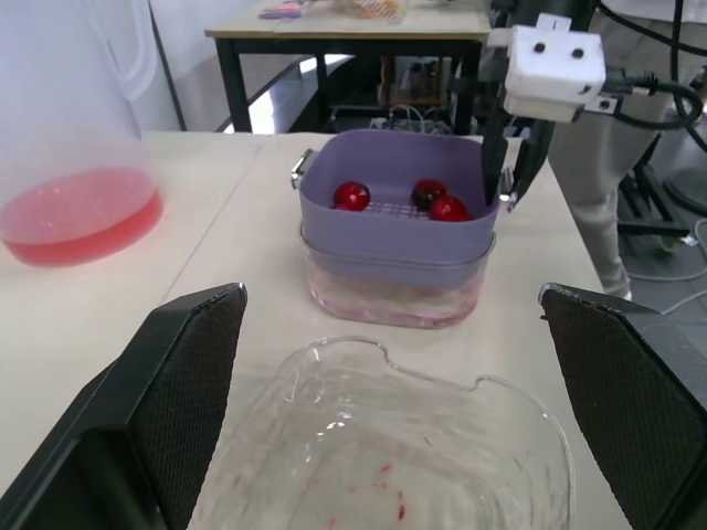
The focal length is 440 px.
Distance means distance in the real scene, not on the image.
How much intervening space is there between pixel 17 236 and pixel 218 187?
0.21 metres

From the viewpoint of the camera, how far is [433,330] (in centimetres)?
34.3

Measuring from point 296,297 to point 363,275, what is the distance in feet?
0.28

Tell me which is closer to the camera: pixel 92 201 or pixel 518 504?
pixel 518 504

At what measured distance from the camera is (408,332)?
0.34m

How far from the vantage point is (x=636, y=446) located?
0.219ft

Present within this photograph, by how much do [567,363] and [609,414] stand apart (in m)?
0.02

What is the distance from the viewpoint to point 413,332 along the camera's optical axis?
0.34m

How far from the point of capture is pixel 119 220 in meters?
0.43

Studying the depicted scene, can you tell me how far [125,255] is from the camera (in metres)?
0.44

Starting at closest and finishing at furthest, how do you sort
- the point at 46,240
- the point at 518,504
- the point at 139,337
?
the point at 139,337, the point at 518,504, the point at 46,240

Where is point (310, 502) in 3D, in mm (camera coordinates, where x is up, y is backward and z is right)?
(-135, -245, -25)

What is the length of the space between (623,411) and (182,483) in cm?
7.1

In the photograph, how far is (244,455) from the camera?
25.9 cm

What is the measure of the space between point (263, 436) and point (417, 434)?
0.10 meters

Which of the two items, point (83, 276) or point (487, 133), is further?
point (83, 276)

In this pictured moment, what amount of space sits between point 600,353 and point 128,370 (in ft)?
0.26

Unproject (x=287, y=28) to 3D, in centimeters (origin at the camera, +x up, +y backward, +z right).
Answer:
(66.7, -121.3, -19.1)

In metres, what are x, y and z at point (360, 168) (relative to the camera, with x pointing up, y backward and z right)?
(0.091, -0.409, 0.005)

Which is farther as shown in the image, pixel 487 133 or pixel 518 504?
pixel 487 133

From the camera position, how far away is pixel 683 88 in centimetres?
25.4

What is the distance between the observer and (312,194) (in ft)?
1.15

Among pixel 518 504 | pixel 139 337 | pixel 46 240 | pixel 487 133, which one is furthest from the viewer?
pixel 46 240
